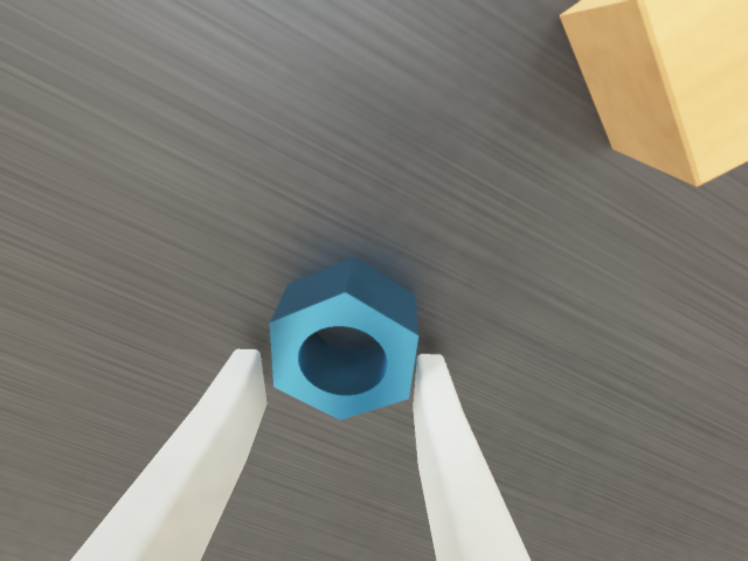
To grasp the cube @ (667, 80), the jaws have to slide right.
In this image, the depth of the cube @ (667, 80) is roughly 2.1 inches.
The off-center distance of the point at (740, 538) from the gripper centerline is 5.5 inches right.
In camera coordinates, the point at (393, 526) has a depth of 6.0 inches.
